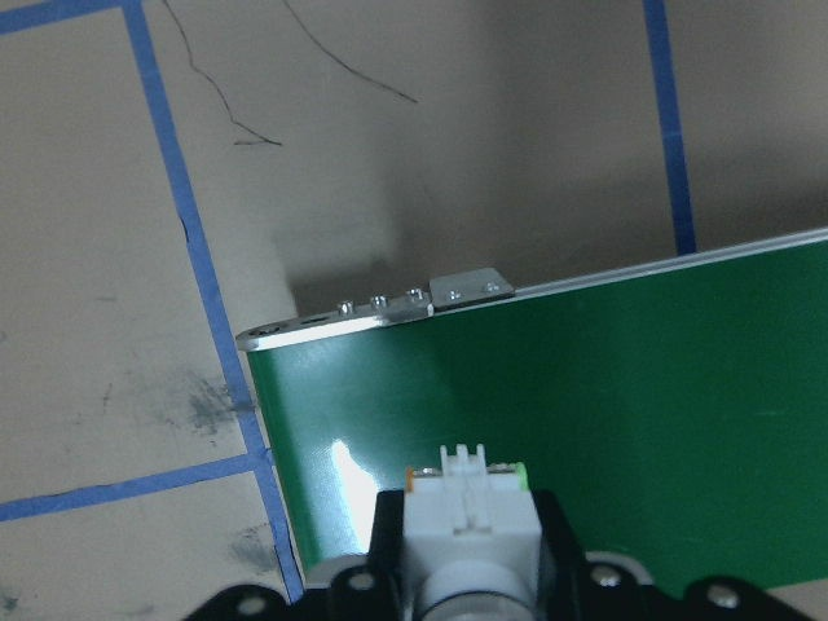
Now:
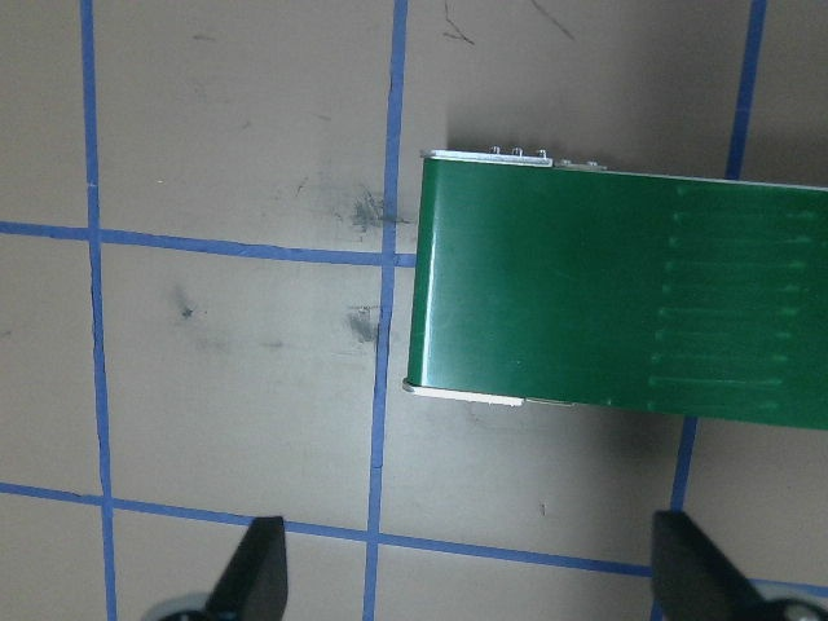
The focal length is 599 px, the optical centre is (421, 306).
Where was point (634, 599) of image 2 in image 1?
out of view
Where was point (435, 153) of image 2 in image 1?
[256, 342]
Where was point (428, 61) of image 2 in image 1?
[226, 184]
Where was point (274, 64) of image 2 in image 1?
[12, 245]
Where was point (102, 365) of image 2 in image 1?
out of view
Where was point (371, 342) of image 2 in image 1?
[273, 570]
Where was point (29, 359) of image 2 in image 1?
out of view
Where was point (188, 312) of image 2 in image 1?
[11, 602]
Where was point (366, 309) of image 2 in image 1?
[252, 531]
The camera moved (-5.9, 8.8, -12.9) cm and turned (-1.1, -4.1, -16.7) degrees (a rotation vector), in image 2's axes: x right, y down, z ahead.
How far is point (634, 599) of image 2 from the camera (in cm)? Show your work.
Match in image 1: out of view, so can't triangulate
Depth ≈ 49.4 cm
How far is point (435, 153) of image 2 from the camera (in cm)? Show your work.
Match in image 1: (256, 342)
Lens distortion: small
With the camera's turn undone = (256, 342) rotated by (1.1, 4.1, 16.7) degrees = (299, 288)
Shift in x = 299 − 435 = -136 px
Pixels from centre = 299 − 421 = -122 px
Depth = (focal length × move right − pixels from centre × move ahead) ÷ shift = (599 × (-5.9) − (-122) × (-12.9)) ÷ (-136) = (-3534.1 − 1573.8) ÷ (-136) = -5107.9 ÷ (-136) = 37.6 cm
